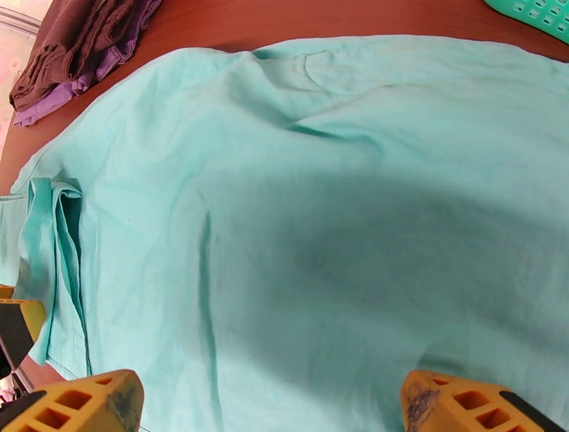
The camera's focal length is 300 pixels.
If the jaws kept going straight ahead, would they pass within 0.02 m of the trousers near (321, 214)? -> no
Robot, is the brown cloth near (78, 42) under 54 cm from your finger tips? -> yes
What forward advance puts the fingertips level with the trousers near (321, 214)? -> 5.0 cm
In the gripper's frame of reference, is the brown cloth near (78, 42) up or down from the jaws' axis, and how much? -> up by 14.9 cm
